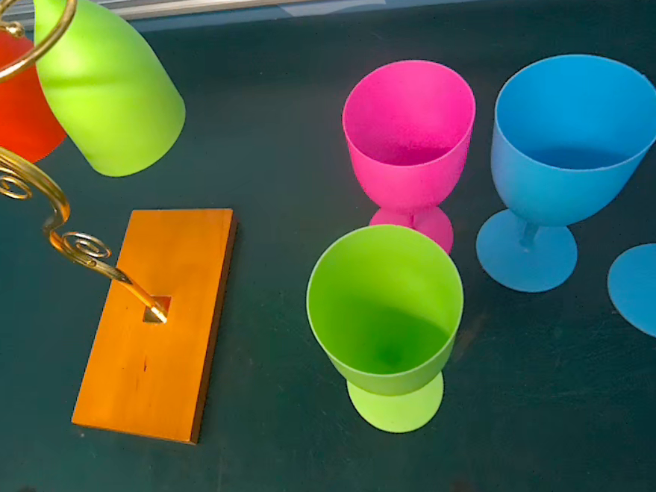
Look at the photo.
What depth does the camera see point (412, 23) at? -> 602 mm.
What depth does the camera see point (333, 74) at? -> 589 mm.
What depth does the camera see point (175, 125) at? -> 343 mm.
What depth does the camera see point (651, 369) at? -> 414 mm.
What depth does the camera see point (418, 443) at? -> 410 mm.
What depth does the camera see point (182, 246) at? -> 496 mm.
